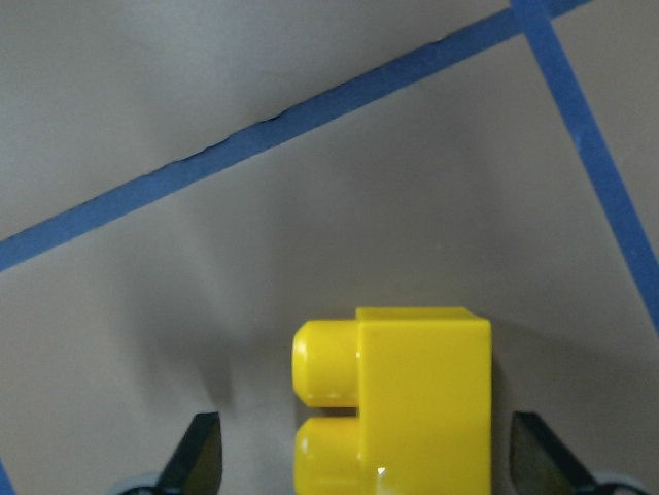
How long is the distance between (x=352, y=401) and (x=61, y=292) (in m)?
0.110

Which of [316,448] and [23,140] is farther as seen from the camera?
[23,140]

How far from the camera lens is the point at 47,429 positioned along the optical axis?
0.557ft

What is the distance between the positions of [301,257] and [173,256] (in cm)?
4.5

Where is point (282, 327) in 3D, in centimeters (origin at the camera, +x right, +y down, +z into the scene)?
(-1.7, 2.7, 16.8)

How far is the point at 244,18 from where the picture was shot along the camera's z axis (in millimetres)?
167

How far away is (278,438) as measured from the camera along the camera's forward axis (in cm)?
16.9

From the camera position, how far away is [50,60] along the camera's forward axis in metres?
0.169

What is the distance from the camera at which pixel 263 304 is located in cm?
16.8

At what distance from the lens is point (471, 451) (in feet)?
0.449

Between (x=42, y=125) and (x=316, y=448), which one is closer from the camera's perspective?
(x=316, y=448)

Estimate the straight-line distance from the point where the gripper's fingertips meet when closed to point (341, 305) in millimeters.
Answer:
40

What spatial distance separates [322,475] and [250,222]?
8.5 cm

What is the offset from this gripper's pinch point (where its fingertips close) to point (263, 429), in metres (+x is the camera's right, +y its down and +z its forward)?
(-0.037, 0.006, 0.009)

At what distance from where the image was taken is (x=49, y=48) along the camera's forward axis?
0.168m

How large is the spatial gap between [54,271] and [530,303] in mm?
168

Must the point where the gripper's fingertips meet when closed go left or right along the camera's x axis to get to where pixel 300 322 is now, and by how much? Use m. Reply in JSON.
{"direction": "left", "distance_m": 0.024}

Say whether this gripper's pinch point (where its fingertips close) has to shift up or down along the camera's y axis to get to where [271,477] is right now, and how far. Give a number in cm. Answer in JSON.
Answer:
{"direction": "down", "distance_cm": 2.3}

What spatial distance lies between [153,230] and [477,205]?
0.114 m

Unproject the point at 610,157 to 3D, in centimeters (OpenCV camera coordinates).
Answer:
(9.6, -3.2, 16.5)

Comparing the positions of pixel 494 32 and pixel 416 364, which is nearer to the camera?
pixel 416 364

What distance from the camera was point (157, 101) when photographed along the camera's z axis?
0.168 metres

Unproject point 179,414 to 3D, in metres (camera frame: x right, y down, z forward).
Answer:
(-0.054, 0.058, 0.169)

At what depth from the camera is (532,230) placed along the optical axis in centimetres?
16.6

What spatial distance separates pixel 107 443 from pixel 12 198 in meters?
0.093
